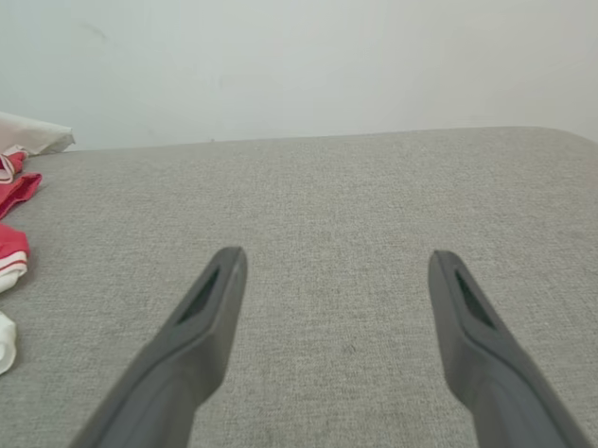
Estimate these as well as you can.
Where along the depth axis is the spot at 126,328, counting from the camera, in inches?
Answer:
9.5 inches
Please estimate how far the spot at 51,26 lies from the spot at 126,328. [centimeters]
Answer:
57.3 centimeters
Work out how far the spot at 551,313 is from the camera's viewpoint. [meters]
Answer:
0.231 meters
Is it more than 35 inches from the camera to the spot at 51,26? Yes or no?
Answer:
no
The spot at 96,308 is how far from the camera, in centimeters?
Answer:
25.3 centimeters
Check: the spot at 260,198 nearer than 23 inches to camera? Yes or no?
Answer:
yes
